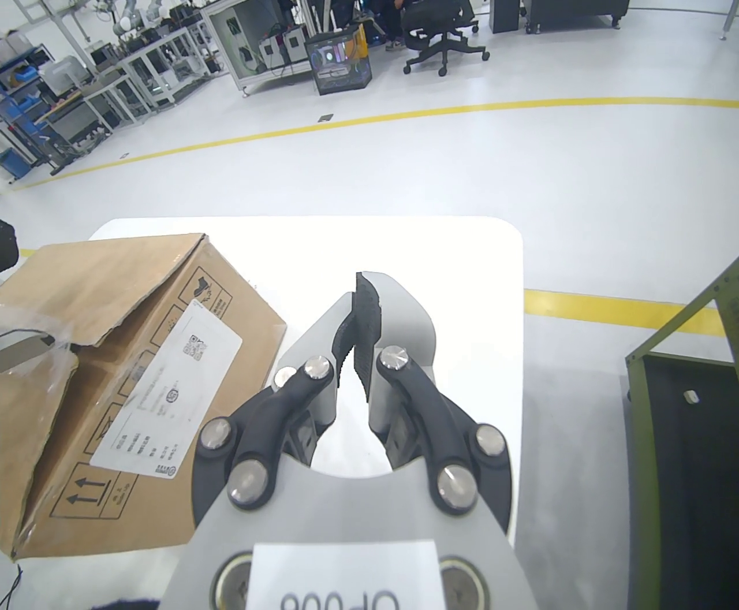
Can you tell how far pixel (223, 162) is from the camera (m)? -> 2.249m.
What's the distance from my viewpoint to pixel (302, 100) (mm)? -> 2540mm.
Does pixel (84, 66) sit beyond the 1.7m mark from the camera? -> Yes.
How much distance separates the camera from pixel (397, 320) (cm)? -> 9.9cm.
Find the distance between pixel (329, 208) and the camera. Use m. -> 1.513m.
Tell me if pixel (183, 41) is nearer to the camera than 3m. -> No.
